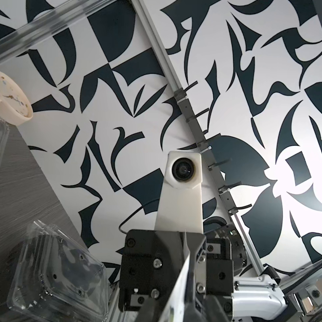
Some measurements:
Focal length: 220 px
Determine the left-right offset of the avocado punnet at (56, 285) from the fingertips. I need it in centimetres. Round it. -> That's 19 centimetres to the left.
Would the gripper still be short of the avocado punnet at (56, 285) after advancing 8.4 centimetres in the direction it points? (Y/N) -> Y.
